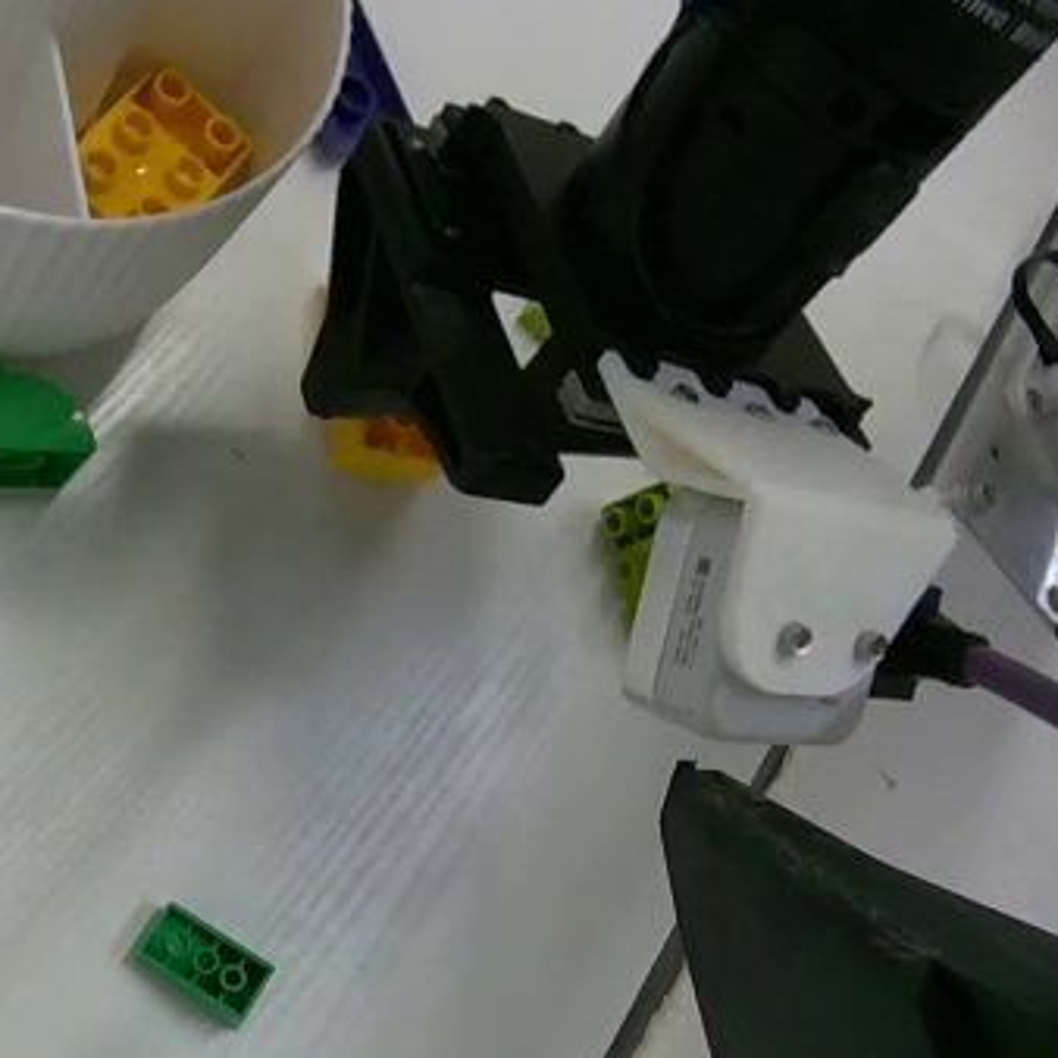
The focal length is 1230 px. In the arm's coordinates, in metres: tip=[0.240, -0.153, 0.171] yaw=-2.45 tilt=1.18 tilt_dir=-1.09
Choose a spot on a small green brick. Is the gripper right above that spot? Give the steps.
Small green brick: at (186, 950)
Going straight down, the gripper lands at: (25, 887)
Offset right in the image ≈ 0.039 m
Offset up in the image ≈ -0.015 m
Image right, in the arm's axes = (cos(yaw), sin(yaw)) = (cos(-2.45), sin(-2.45)) = (-0.770, -0.638)
Image up, in the arm's axes = (-sin(yaw), cos(yaw)) = (0.638, -0.770)
Move = offset right × image right + offset up × image up = 0.039 × (-0.770, -0.638) + (-0.015) × (0.638, -0.770) = (-0.040, -0.013) m
Goal = tip + move = (0.240, -0.153) + (-0.040, -0.013) = (0.200, -0.166) m
Length of the move = √((-0.040)² + (-0.013)²) = 0.042 m
Lined up (within 0.02 m)? 0.042 ≥ 0.02, so no
